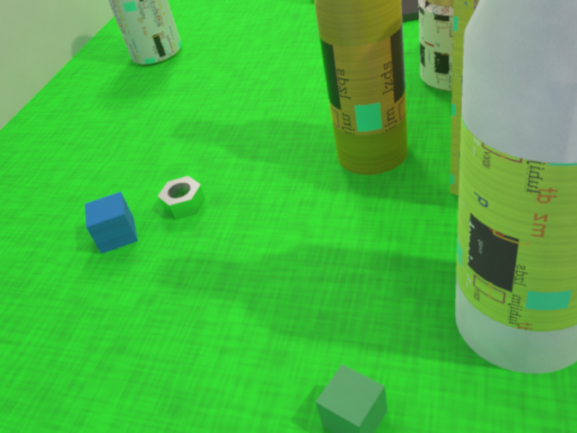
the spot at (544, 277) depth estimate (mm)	268
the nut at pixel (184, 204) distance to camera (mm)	465
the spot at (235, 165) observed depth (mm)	515
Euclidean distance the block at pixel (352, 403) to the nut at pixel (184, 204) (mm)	231
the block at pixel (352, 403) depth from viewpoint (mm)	299
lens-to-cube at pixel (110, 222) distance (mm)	443
